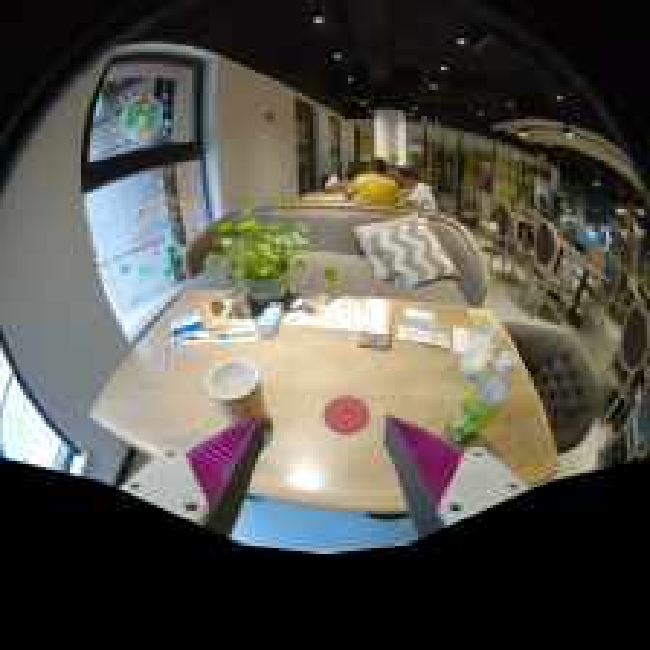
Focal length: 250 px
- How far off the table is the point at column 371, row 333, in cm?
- 4.1 centimetres.
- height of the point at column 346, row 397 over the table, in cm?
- 0.0 centimetres.
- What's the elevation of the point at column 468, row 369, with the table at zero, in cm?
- 1.6 centimetres.
